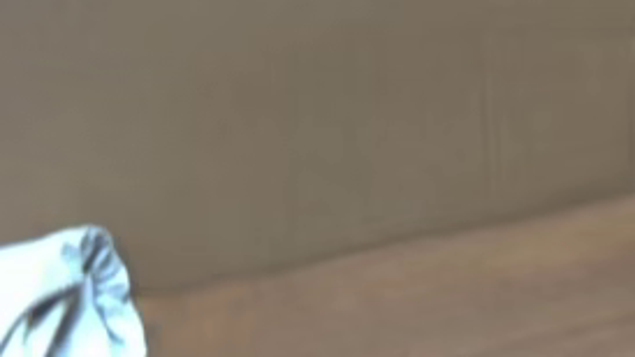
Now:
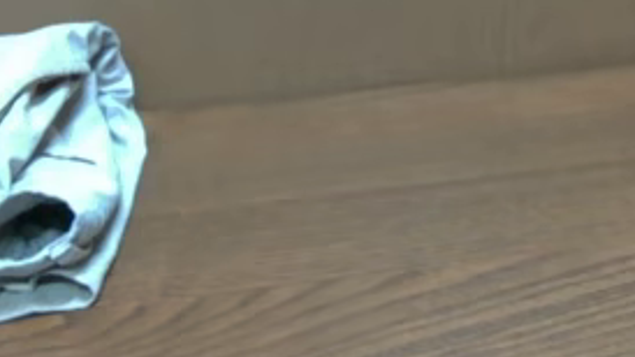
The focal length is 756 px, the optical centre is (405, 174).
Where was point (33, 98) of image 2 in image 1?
[30, 324]
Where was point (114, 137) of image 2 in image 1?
[113, 338]
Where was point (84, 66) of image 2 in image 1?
[79, 276]
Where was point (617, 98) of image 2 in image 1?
[606, 239]
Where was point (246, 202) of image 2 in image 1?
out of view
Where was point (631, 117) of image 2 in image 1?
[622, 261]
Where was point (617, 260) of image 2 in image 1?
out of view
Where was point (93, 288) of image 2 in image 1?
out of view
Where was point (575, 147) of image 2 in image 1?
[570, 304]
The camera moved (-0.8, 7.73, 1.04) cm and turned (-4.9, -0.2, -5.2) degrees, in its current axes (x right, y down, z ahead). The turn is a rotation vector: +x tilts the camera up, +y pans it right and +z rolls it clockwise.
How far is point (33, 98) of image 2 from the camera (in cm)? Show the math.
Match in image 1: (30, 324)
Lens distortion: small
Without the rotation = (30, 324) rotated by (4.9, 0.2, 5.2) degrees = (28, 224)
Disparity in y = 224 − 98 = 126 px
Pixels from centre = 224 − 174 = 50 px
Depth = (focal length × move down − pixels from centre × move ahead) ÷ disparity = (756 × 7.73 − 50 × 1.04) ÷ 126 = (5843.88 − 52) ÷ 126 = 5791.88 ÷ 126 = 46.0 cm
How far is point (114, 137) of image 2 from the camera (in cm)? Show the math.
Match in image 1: (113, 338)
Lens distortion: small
Without the rotation = (113, 338) rotated by (4.9, 0.2, 5.2) degrees = (109, 245)
Disparity in y = 245 − 137 = 108 px
Pixels from centre = 245 − 174 = 71 px
Depth = (focal length × move down − pixels from centre × move ahead) ÷ disparity = (756 × 7.73 − 71 × 1.04) ÷ 108 = (5843.88 − 73.84) ÷ 108 = 5770.04 ÷ 108 = 53.4 cm
